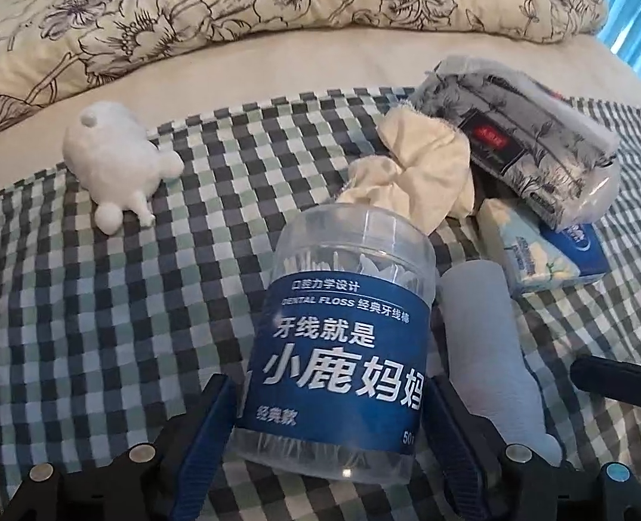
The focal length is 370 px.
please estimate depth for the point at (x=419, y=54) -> ~29.3cm
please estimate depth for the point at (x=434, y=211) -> ~16.5cm
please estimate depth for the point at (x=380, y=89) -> ~23.9cm
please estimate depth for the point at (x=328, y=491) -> ~12.3cm
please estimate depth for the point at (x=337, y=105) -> ~22.7cm
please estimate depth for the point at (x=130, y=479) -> ~6.2cm
